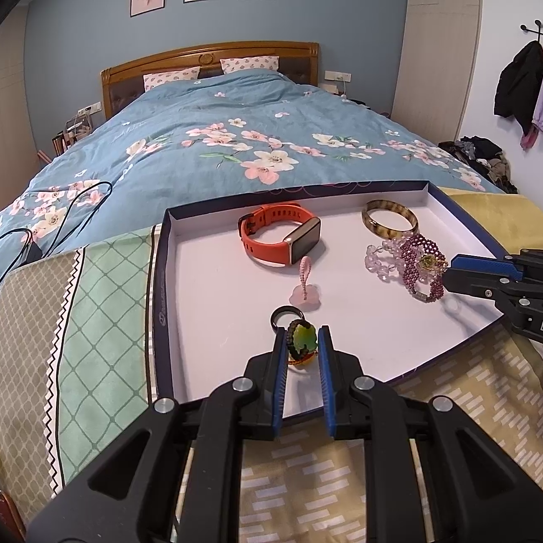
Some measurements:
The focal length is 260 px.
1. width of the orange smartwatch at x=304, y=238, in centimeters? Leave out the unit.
6.4
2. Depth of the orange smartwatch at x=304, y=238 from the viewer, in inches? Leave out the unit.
7.8
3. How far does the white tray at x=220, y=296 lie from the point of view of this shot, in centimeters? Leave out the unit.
18.0
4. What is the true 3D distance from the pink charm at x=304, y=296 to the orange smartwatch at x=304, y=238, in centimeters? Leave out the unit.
4.9
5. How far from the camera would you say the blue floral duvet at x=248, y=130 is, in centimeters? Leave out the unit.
68.2
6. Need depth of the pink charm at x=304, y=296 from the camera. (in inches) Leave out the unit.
6.8
